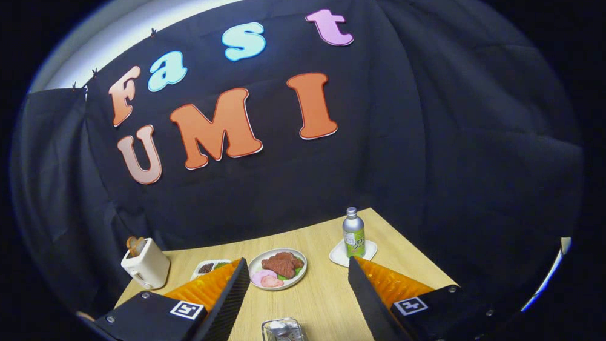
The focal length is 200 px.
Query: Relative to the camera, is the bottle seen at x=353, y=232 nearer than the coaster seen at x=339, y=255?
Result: yes
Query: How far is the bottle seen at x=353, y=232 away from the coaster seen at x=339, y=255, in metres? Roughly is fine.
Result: 0.14 metres
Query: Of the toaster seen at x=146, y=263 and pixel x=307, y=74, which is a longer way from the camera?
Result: pixel x=307, y=74
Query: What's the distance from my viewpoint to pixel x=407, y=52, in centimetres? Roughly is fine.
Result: 72 centimetres
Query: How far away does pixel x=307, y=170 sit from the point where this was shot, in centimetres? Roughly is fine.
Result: 83 centimetres
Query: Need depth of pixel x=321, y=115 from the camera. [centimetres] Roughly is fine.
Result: 79 centimetres
